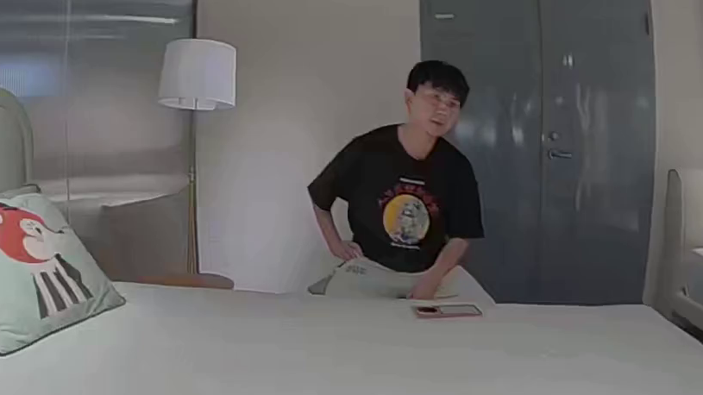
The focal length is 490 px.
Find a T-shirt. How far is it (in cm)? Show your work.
Position in the image: (408, 204)
Opposite edges: (359, 244), (457, 148)
Size in the image = √((457 - 359)² + (244 - 148)²) = 137 px
Actual size ≈ 46.7 cm
Depth = focal length × actual size / size in the image = 490 × 46.7 / 137 = 167.0 cm
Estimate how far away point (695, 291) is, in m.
2.207
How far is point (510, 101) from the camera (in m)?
2.585
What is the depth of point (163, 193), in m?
2.579
